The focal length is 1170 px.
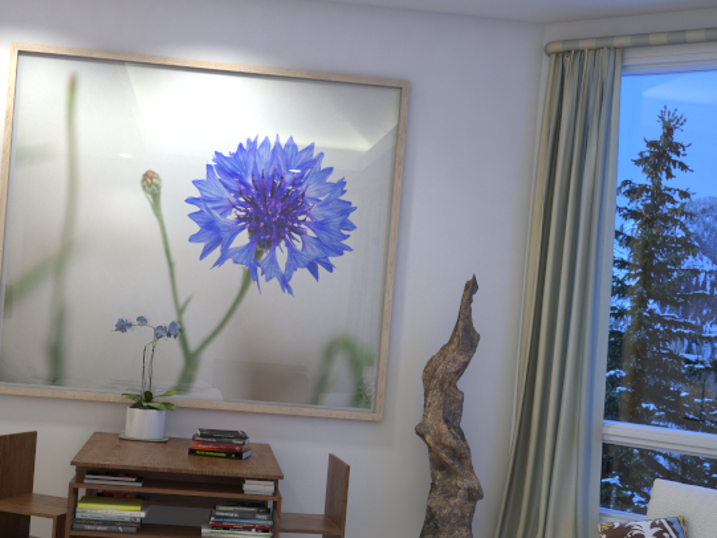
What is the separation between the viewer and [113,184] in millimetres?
4911

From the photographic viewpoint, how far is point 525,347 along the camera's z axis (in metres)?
5.07

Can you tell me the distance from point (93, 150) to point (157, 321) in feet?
2.51

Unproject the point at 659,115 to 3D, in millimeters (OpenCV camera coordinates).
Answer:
(1234, -627, 4930)

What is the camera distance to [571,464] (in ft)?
16.1

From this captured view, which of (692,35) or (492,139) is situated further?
(492,139)

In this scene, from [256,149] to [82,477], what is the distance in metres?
1.63

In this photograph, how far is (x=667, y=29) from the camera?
4861 millimetres

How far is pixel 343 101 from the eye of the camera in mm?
5051

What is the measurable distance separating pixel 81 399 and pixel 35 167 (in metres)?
0.99

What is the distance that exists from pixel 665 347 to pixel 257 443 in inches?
68.3

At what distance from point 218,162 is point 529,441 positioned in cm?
177

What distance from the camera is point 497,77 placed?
515 centimetres

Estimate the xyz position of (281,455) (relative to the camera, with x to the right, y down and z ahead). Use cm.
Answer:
(-33, 80, 499)

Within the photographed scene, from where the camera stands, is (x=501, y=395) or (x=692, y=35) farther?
(x=501, y=395)

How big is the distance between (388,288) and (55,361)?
145 cm

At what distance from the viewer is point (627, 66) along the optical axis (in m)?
4.96

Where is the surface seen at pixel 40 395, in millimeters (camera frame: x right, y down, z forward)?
(-1330, 529, 4831)

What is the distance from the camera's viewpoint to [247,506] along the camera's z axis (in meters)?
4.12

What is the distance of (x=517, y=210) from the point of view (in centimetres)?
515

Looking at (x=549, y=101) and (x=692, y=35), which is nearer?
(x=692, y=35)
